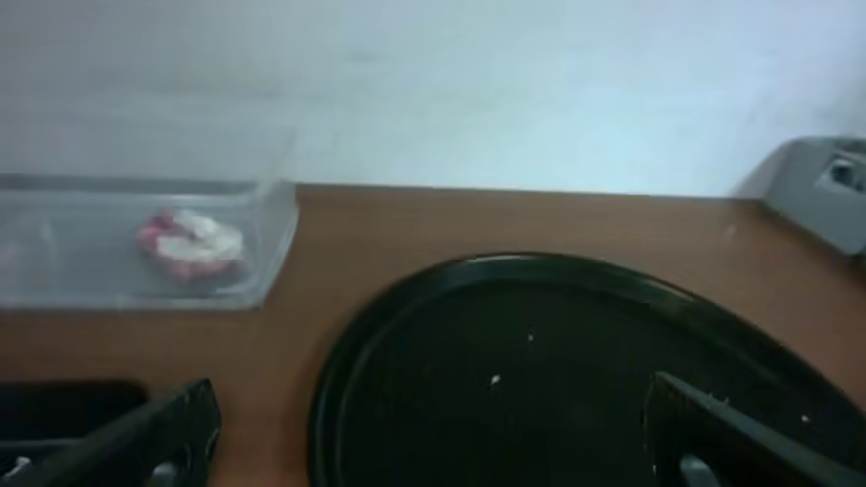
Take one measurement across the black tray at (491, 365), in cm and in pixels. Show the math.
Actual size: about 36.2 cm
Edge pixels: (323, 371), (810, 368)
Size in pixels = sqrt((810 - 323)^2 + (371 - 368)^2) = 487 px
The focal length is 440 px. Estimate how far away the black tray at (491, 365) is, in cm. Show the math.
Depth = focal length * actual size / size in pixels = 440 * 36.2 / 487 = 32.7 cm
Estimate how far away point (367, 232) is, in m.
0.503
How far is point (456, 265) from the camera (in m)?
0.420
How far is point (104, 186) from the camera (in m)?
0.558
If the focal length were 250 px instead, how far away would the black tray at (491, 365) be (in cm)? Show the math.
Depth = focal length * actual size / size in pixels = 250 * 36.2 / 487 = 18.6 cm
